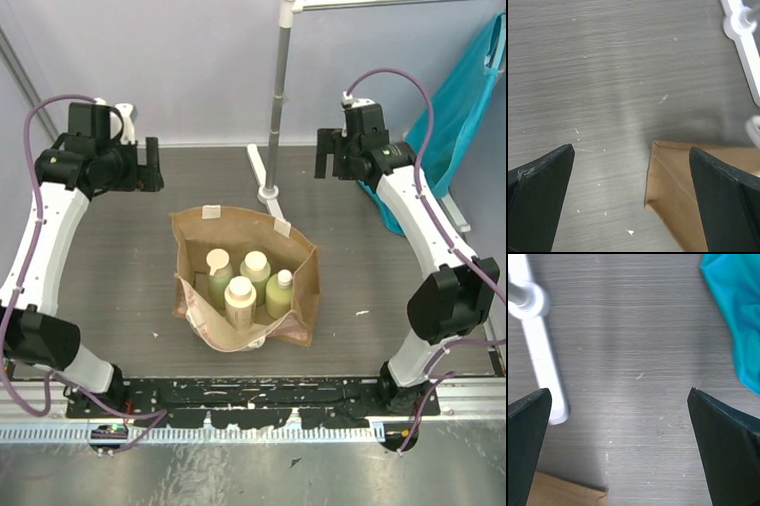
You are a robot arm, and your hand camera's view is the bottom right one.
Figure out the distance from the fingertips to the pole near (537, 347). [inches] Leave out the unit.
9.7
